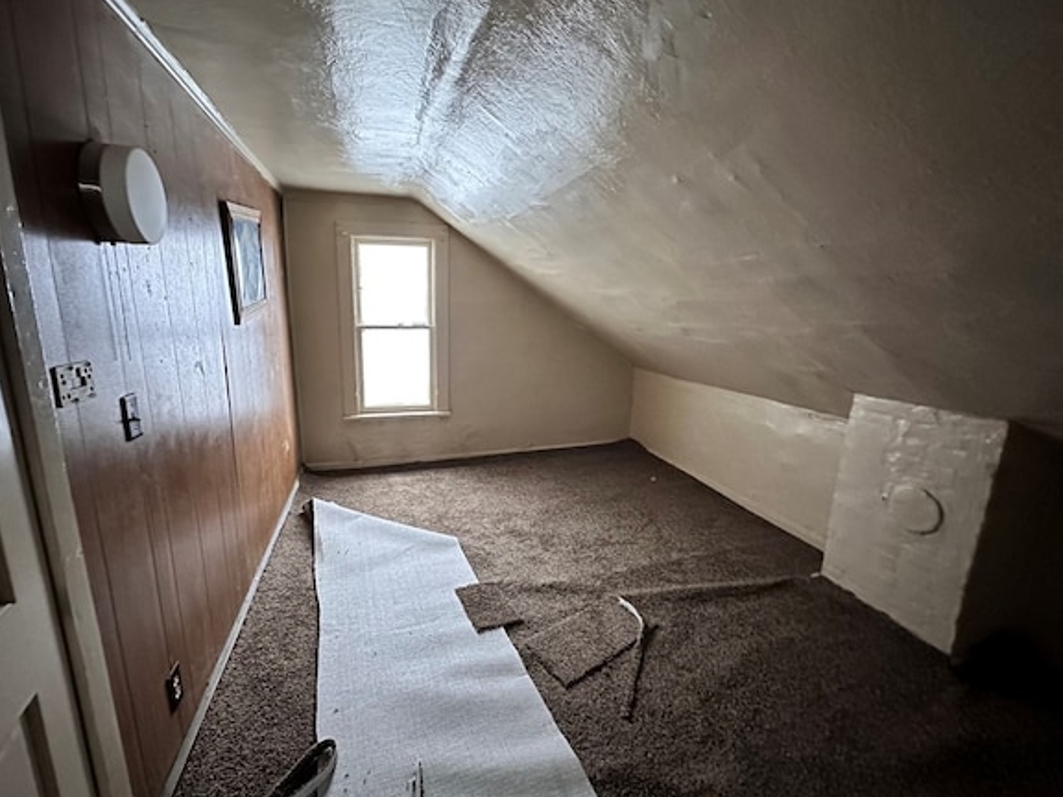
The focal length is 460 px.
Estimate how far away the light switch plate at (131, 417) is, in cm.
112.6
